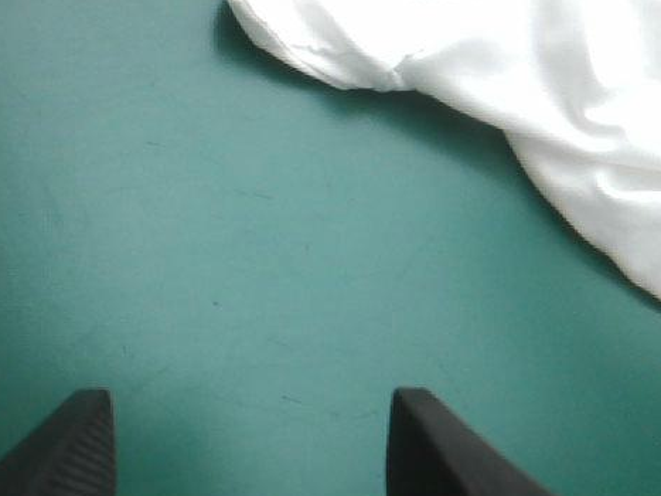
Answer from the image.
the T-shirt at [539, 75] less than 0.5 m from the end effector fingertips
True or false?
true
